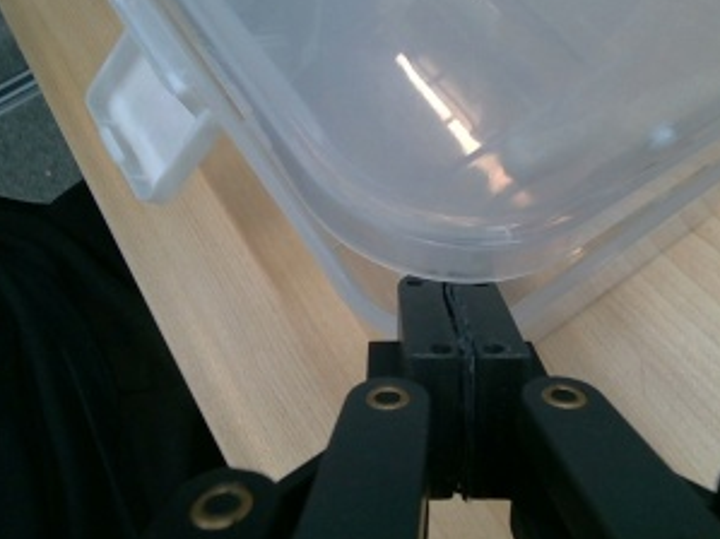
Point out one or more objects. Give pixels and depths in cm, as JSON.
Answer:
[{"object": "latch", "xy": [148, 121], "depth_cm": 21.9}]

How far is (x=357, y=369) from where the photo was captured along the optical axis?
0.234 m

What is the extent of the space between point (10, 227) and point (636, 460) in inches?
15.37

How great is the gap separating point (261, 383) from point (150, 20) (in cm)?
15.3

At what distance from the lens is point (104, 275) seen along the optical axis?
1.089 ft

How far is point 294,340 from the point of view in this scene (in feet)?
0.805

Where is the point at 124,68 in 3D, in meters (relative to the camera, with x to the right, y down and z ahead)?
(-0.097, -0.083, 0.224)

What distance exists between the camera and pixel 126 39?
0.221 m

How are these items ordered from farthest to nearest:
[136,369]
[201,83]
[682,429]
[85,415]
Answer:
[136,369]
[85,415]
[682,429]
[201,83]

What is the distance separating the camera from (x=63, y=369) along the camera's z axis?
0.904 feet

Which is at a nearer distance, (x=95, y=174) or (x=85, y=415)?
(x=85, y=415)

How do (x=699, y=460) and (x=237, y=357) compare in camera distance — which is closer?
(x=699, y=460)

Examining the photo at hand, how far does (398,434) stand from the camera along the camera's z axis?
0.062 meters

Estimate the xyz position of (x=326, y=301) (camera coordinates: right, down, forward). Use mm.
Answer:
(-15, 15, 249)

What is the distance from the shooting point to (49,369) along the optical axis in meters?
0.270

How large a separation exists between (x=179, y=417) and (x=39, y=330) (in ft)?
0.275

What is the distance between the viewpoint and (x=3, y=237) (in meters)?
0.342
